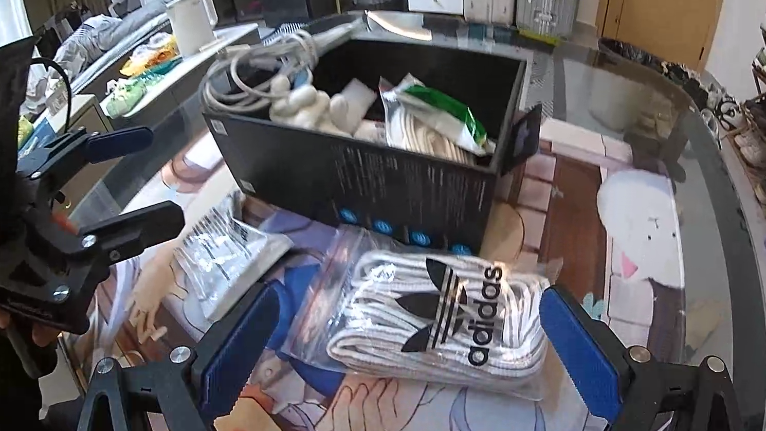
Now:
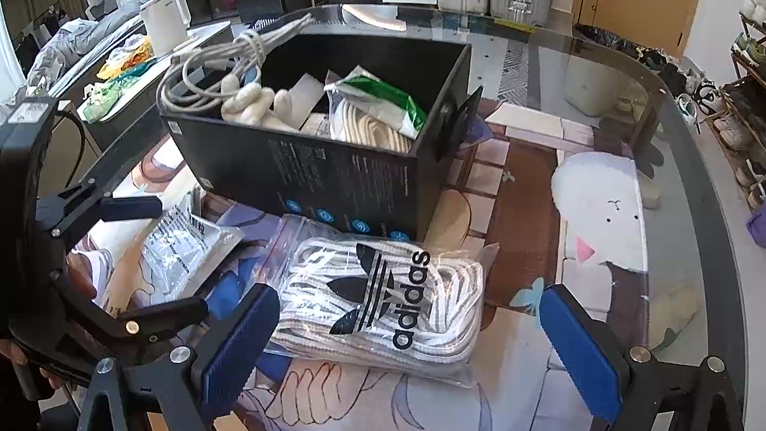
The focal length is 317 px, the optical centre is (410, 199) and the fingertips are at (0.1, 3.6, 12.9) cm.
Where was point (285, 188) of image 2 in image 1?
[342, 196]
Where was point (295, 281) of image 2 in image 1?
[359, 296]
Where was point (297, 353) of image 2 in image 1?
[359, 370]
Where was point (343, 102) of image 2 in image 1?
[400, 110]
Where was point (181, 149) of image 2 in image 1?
[223, 150]
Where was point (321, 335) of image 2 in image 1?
[390, 352]
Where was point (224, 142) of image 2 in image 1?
[272, 145]
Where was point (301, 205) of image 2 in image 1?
[357, 215]
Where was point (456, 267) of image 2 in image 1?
[527, 283]
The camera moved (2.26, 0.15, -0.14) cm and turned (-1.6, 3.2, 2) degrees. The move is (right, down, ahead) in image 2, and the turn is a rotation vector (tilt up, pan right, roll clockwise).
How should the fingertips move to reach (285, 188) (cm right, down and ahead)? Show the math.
Match in image 1: (342, 196)
Lens distortion: too large to triangulate
Depth ≈ 16.2 cm
Right of the camera ≈ -6.7 cm
Down from the camera ≈ -0.6 cm
From the fingertips = (right, down, depth) − fingertips = (-6.7, -0.6, 16.2) − (0.1, 3.6, 12.9) = (-6.8, -4.2, 3.3) cm
Would the fingertips close on that exact spot? no
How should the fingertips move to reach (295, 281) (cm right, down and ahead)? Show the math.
Match in image 1: (359, 296)
Lens distortion: too large to triangulate
Depth ≈ 14.6 cm
Right of the camera ≈ -5.7 cm
Down from the camera ≈ 4.1 cm
From the fingertips = (right, down, depth) − fingertips = (-5.7, 4.1, 14.6) − (0.1, 3.6, 12.9) = (-5.8, 0.5, 1.7) cm
Would the fingertips close on that exact spot? no
